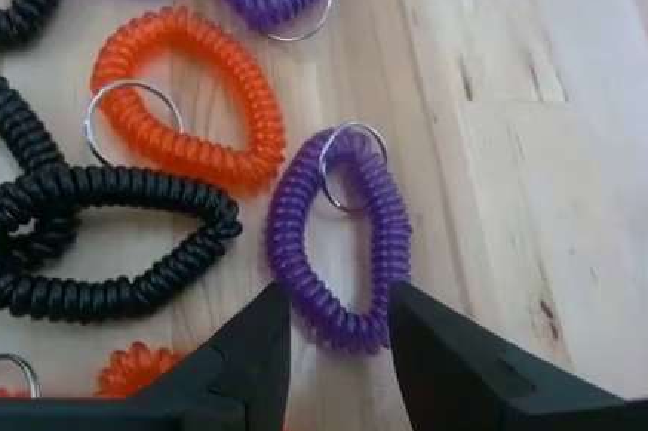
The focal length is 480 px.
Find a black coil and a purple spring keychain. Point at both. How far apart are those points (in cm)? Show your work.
Black coil: at (63, 190), depth ≈ 10.6 cm
Purple spring keychain: at (349, 331), depth ≈ 11.5 cm
Offset across the image ≈ 7.2 cm
Depth offset = 11.5 - 10.6 = 0.9 cm
Distance = √(offset across the image² + depth offset²) = √(7.2² + 0.9²) = 7.3 cm
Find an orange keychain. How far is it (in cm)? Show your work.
Pixel: (171, 28)
Edge pixels: (107, 43), (282, 159)
Size in the image = √((282 - 107)² + (159 - 43)²) = 210 px
Actual size ≈ 5.6 cm
Distance from the camera = focal length · actual size / size in the image = 480 · 5.6 / 210 = 12.8 cm
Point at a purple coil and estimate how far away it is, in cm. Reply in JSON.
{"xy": [267, 8], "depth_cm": 14.2}
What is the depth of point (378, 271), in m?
0.12
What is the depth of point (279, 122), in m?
0.13
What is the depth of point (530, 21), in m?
0.17
